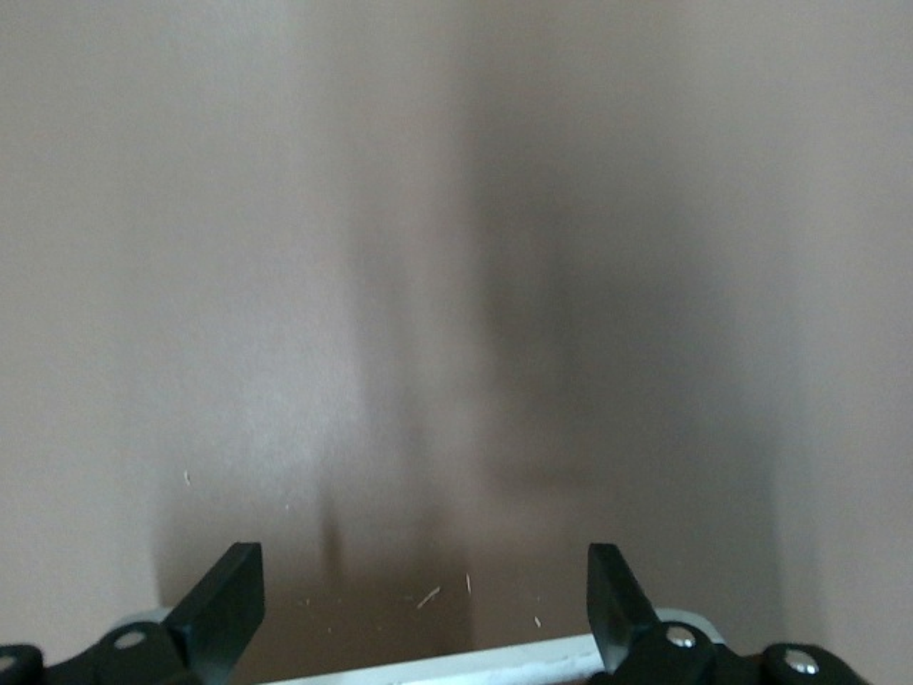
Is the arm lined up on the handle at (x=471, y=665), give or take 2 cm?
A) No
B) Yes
A)
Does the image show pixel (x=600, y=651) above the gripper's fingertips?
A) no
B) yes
A)
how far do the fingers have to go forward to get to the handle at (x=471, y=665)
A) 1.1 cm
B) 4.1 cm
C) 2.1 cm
A)
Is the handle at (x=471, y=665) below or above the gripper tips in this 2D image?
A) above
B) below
B)
